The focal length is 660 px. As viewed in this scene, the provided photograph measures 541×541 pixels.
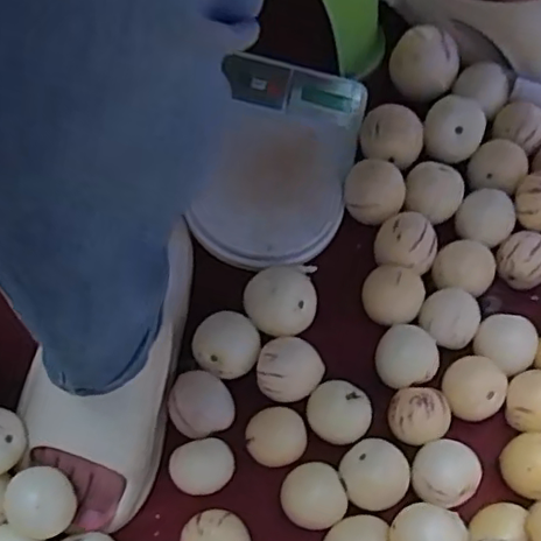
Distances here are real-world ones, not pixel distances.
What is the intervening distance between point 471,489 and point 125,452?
28.7 centimetres

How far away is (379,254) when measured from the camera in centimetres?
62.3

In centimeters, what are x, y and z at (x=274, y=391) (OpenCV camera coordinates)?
(0.4, 10.5, 55.3)

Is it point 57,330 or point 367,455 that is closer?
point 57,330

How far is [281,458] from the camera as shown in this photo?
0.547m

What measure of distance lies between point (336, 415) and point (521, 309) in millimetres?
227

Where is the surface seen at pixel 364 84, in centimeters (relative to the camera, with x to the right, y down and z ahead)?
(9.5, -17.7, 71.9)

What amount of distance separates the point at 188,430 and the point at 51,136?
37.8 cm

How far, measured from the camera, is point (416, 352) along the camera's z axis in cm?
58.0

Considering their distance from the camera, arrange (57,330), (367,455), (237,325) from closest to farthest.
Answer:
(57,330) < (367,455) < (237,325)

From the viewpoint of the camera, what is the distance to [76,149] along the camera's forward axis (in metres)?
0.208

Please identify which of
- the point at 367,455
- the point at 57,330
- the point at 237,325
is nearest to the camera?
the point at 57,330

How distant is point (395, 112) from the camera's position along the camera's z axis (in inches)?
26.25

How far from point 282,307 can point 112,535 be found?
0.240 metres

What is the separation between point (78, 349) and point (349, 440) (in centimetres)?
26.8

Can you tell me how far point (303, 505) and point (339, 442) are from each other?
6.2 cm

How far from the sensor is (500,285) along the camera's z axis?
2.129 ft

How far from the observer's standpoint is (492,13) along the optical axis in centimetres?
70.4

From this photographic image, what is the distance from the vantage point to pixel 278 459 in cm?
54.6

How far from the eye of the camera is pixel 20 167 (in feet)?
0.694

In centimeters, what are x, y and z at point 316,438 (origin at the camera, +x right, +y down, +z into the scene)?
(4.0, 14.6, 54.8)
